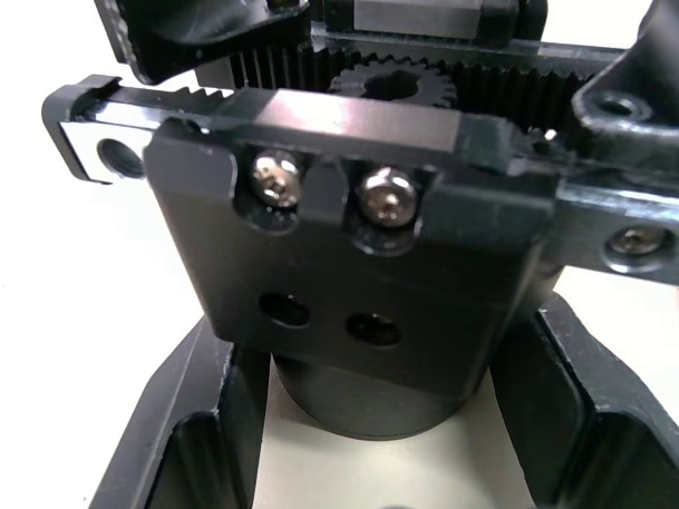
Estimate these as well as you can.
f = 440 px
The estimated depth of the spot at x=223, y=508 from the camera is 0.066 m.
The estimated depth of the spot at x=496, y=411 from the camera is 0.088 m.
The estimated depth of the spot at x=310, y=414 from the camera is 0.087 m.
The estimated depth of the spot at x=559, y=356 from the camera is 0.063 m.
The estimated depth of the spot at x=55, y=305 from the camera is 0.109 m.
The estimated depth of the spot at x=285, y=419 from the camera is 0.089 m.
